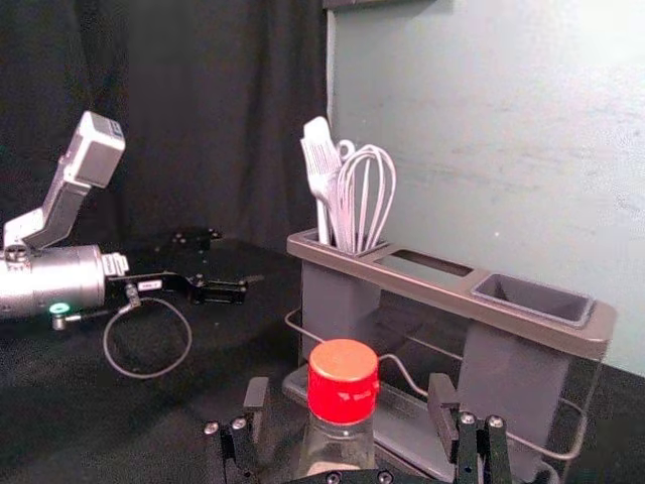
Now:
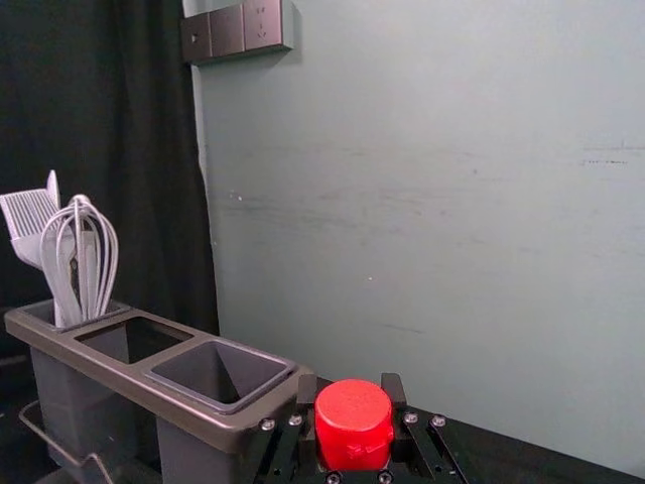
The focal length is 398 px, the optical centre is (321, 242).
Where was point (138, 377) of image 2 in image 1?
[469, 296]
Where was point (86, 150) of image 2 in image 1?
[231, 94]
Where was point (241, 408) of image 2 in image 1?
[584, 325]
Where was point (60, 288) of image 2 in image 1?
[342, 221]
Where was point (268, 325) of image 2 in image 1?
hidden
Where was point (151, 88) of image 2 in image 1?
[291, 33]
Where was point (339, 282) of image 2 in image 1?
[462, 235]
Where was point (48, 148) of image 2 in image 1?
[202, 91]
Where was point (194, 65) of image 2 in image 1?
[330, 10]
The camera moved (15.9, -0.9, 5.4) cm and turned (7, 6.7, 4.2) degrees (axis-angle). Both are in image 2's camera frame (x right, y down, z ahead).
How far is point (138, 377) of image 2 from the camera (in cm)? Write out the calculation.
In image 1: (469, 296)
Lens distortion: small
Corrected for the turn = (469, 296) rotated by (-7, -6.7, -4.2) degrees = (426, 334)
Parallax in x = 426 - 138 = 288 px
Pixels from centre = 426 - 321 = 105 px
Depth = (focal length * move right - pixels from centre * move ahead) / parallax = (398 * 15.9 - 105 * 5.4) / 288 = (6328.2 - 567) / 288 = 5761.2 / 288 = 20.0 cm
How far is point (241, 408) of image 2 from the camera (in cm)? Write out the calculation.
In image 1: (584, 325)
Lens distortion: small
Corrected for the turn = (584, 325) rotated by (-7, -6.7, -4.2) degrees = (535, 352)
Parallax in x = 535 - 241 = 294 px
Pixels from centre = 535 - 321 = 214 px
Depth = (focal length * move right - pixels from centre * move ahead) / parallax = (398 * 15.9 - 214 * 5.4) / 294 = (6328.2 - 1155.6) / 294 = 5172.6 / 294 = 17.6 cm
